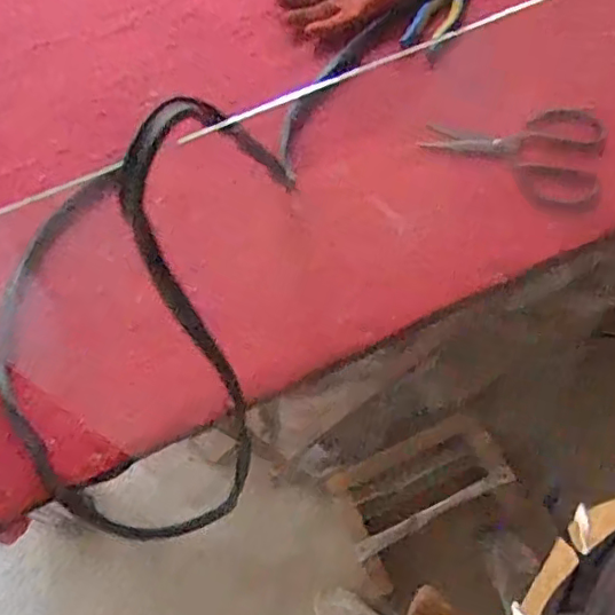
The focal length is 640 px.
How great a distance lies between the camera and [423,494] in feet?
4.343

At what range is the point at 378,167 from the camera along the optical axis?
861 millimetres

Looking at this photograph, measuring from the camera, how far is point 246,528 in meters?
1.343

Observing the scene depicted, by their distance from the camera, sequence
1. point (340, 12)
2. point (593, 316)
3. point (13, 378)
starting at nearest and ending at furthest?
point (13, 378), point (340, 12), point (593, 316)

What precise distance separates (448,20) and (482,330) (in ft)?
2.006

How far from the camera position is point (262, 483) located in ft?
4.388

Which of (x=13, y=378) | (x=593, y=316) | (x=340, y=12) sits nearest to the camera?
(x=13, y=378)

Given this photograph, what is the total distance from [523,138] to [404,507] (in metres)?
0.825

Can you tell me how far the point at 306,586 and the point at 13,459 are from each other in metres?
0.801

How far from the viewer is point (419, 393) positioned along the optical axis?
138.7 cm

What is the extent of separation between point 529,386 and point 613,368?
8.24 inches

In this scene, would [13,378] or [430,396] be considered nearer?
[13,378]

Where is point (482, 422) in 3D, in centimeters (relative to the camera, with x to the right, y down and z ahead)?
(38.2, 24.9, 136.5)

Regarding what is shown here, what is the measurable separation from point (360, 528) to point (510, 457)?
0.355 m

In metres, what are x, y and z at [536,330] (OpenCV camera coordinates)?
(0.473, 0.048, 1.289)

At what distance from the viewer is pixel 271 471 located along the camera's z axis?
4.406ft

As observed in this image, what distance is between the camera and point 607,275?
1222 mm

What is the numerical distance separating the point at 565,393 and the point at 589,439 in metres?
0.123

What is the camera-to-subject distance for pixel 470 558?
1.274 m

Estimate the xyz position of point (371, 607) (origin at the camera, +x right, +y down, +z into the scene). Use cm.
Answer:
(13.2, 61.3, 129.6)

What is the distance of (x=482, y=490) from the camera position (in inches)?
51.56

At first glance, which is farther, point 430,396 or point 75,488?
point 430,396
